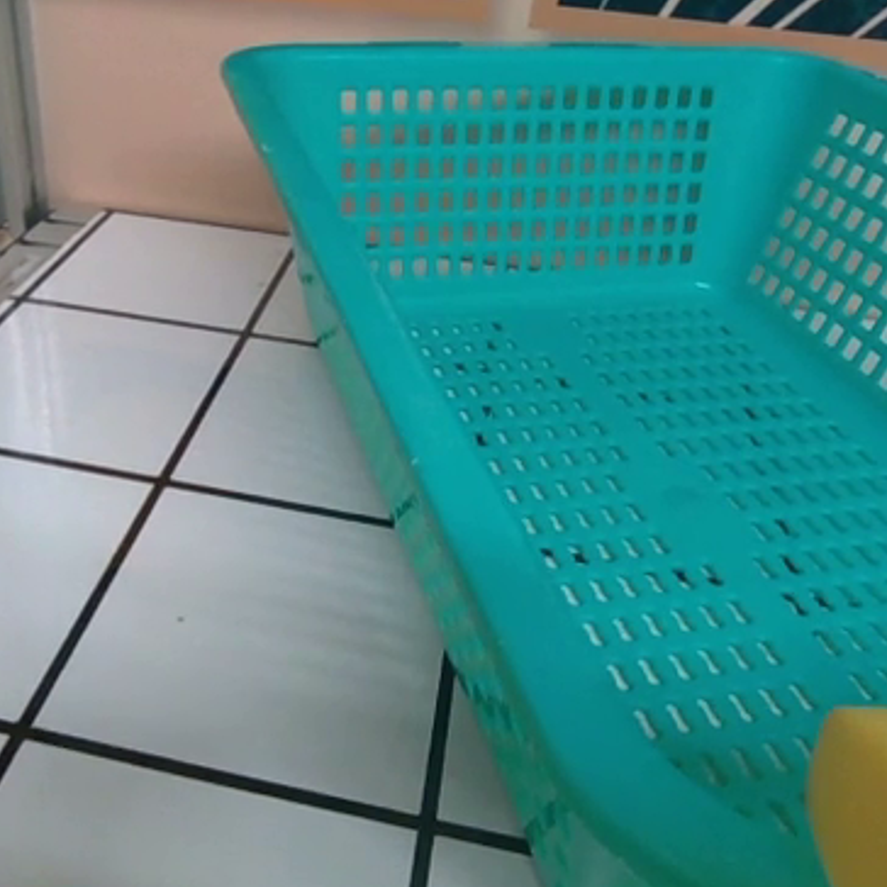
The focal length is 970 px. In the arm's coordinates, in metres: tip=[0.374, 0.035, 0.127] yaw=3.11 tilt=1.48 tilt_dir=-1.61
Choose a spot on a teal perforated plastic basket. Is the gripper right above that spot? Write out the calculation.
Teal perforated plastic basket: pixel (707, 337)
Going straight down, the gripper lands: below the picture
Gap right in the picture ≈ 0.168 m
Gap up in the picture ≈ 0.300 m
Picture right, in the arm's axes = (cos(yaw), sin(yaw)) = (cos(3.11), sin(3.11)) = (-1.000, 0.032)
Picture up, in the arm's axes = (-sin(yaw), cos(yaw)) = (-0.032, -1.000)
Move = gap right * picture right + gap up * picture up = 0.168 * (-1.000, 0.032) + 0.300 * (-0.032, -1.000) = (-0.178, -0.295) m
Target = tip + move = (0.374, 0.035) + (-0.178, -0.295) = (0.196, -0.260) m
Distance to move = sqrt((-0.178)^2 + (-0.295)^2) = 0.345 m
Lined up (within 0.02 m)? 0.345 >= 0.02, so no
